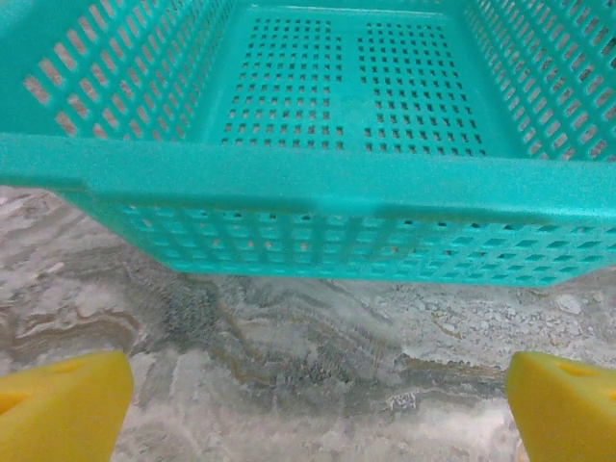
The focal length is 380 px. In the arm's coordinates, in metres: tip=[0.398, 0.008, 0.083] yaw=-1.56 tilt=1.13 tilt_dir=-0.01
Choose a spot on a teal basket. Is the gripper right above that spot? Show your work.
Teal basket: at (395, 140)
Going straight down, the gripper lands at: (313, 431)
Gap right in the image ~ 0.052 m
Gap up in the image ~ 0.165 m
Image right, in the arm's axes = (cos(yaw), sin(yaw)) = (cos(-1.56), sin(-1.56)) = (0.011, -1.000)
Image up, in the arm's axes = (-sin(yaw), cos(yaw)) = (1.000, 0.011)
Move = gap right * image right + gap up * image up = 0.052 * (0.011, -1.000) + 0.165 * (1.000, 0.011) = (0.166, -0.050) m
Target = tip + move = (0.398, 0.008) + (0.166, -0.050) = (0.564, -0.042) m
Distance to move = sqrt(0.166**2 + (-0.050)**2) = 0.173 m
Lined up (within 0.02 m)? 0.173 >= 0.02, so no
